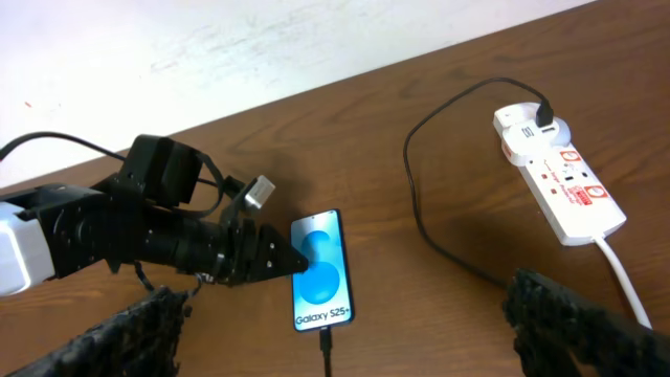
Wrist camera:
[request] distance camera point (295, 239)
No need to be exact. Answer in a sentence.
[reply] Point (295, 239) is at a depth of 48 cm.
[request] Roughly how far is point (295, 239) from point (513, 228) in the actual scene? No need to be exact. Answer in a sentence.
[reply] The distance of point (295, 239) from point (513, 228) is about 28 cm.
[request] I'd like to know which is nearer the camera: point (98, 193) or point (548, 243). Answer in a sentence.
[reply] The nearer to the camera, of point (98, 193) and point (548, 243), is point (98, 193).
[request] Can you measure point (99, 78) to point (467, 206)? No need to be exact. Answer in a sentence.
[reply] A straight line from point (99, 78) to point (467, 206) would be 67 cm long.
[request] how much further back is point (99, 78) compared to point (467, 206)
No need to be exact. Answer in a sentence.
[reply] The camera's distance to point (99, 78) is greater than its distance to point (467, 206) by 18 cm.
